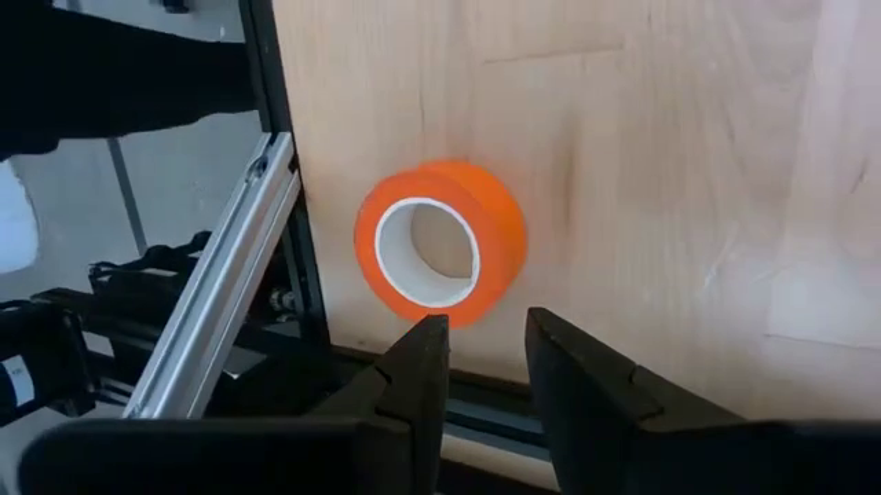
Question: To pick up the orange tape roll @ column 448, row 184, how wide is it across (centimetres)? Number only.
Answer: 6.4

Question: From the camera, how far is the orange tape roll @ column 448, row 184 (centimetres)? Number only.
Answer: 15.0

